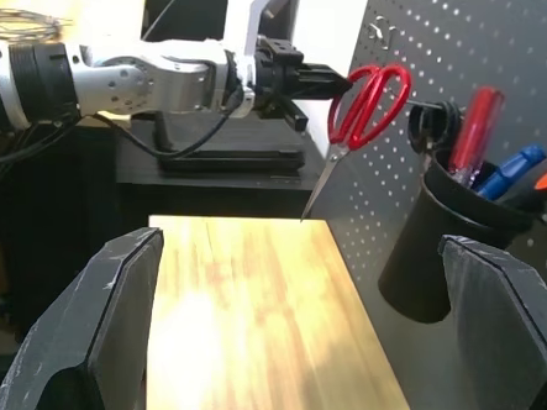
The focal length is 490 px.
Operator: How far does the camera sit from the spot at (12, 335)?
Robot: About 118.8 cm.
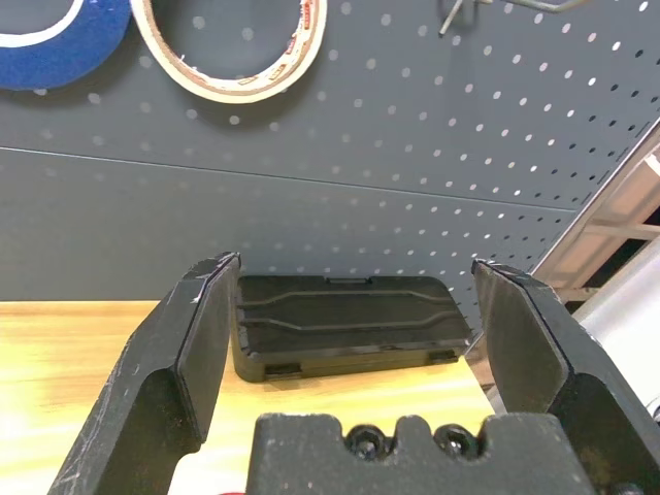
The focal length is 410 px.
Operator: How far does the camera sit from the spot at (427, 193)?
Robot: About 33.6 cm.
